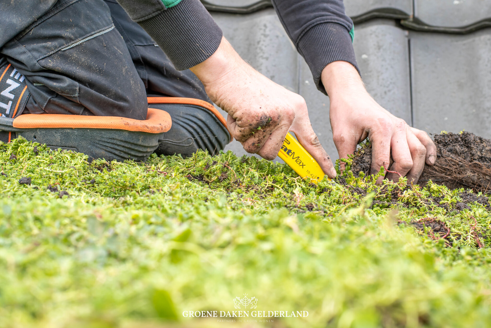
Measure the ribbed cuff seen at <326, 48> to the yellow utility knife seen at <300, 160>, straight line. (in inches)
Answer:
The direct distance between the ribbed cuff seen at <326, 48> and the yellow utility knife seen at <300, 160> works out to 7.0 inches.
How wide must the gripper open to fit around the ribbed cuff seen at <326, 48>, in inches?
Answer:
In reality, the ribbed cuff seen at <326, 48> is 3.6 inches wide.
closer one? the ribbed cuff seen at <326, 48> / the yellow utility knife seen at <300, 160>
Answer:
In this photo, of the ribbed cuff seen at <326, 48> and the yellow utility knife seen at <300, 160>, the one closer to the camera is the yellow utility knife.
